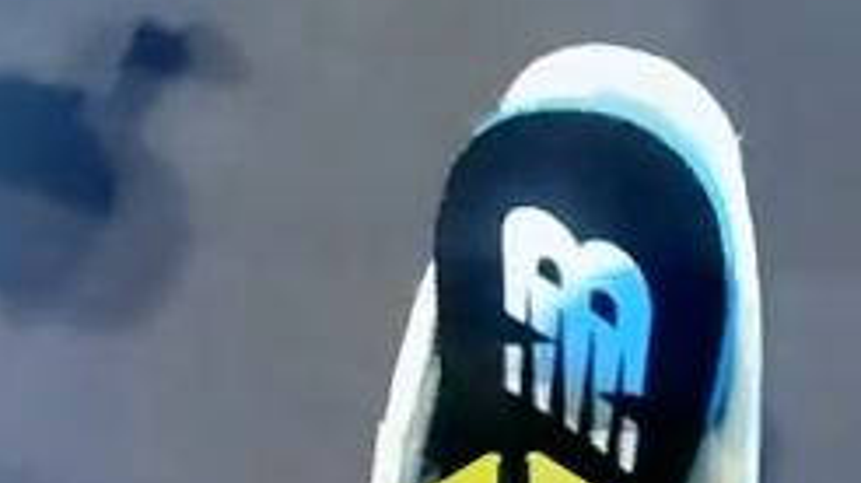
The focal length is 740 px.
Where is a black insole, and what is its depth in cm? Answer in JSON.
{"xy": [582, 246], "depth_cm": 13.5}
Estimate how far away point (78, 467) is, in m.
0.227
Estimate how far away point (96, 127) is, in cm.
26.6
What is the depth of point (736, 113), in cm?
24.8
